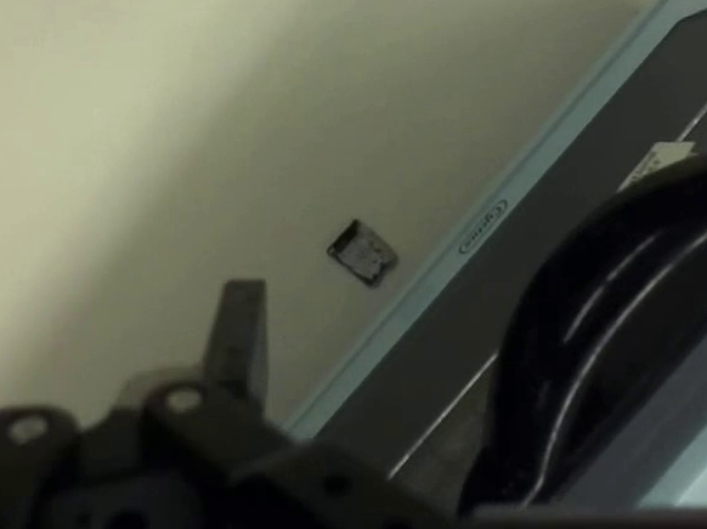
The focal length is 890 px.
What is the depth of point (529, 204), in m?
0.31
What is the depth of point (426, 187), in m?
0.38
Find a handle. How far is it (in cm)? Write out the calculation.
Pixel: (578, 293)
Edges: (577, 227), (700, 338)
Span in pixels = sqrt((700 - 577)^2 + (338 - 227)^2) = 166 px
True span: about 3.7 cm
Distance = focal length * true span / span in pixels = 890 * 3.7 / 166 = 19.8 cm
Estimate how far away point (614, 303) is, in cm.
19.6
